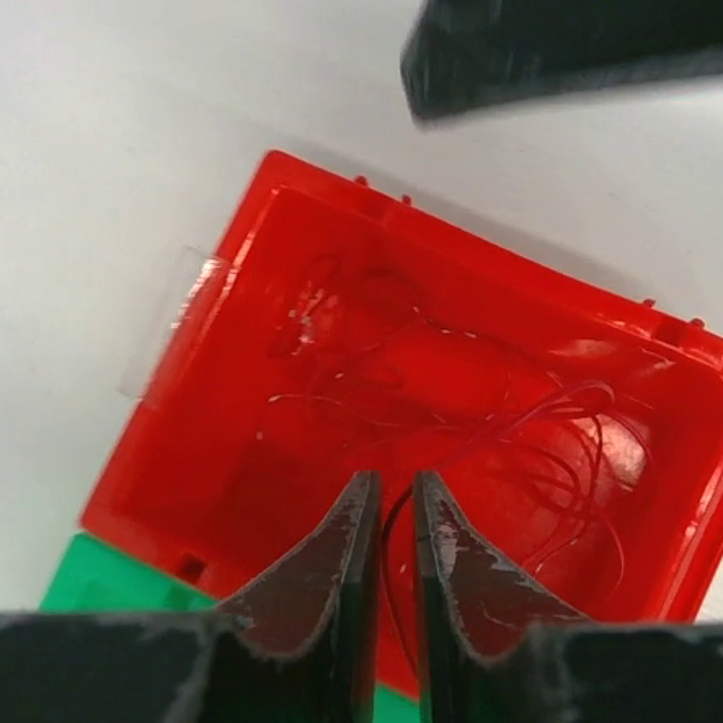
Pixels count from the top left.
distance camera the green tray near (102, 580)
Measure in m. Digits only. 0.192
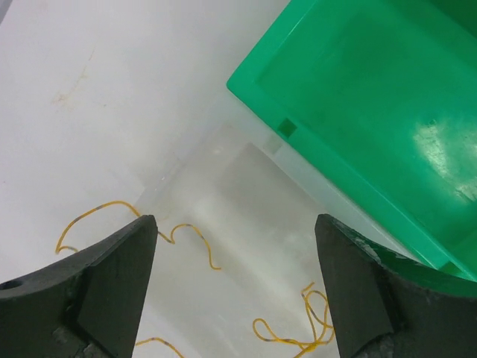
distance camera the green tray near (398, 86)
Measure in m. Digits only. 0.195
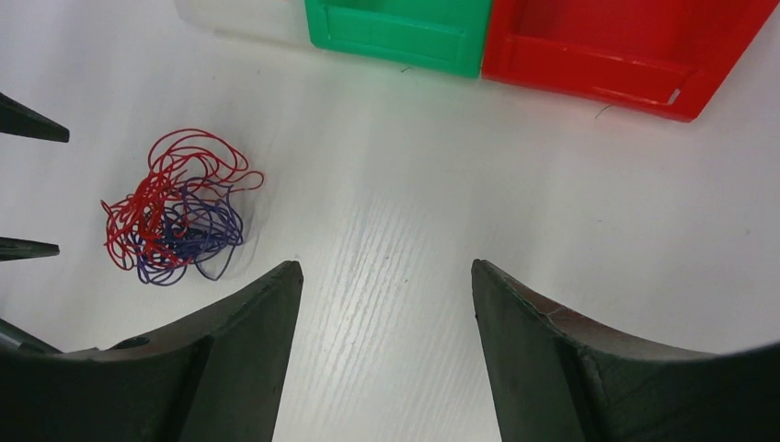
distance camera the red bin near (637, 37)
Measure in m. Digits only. 0.249
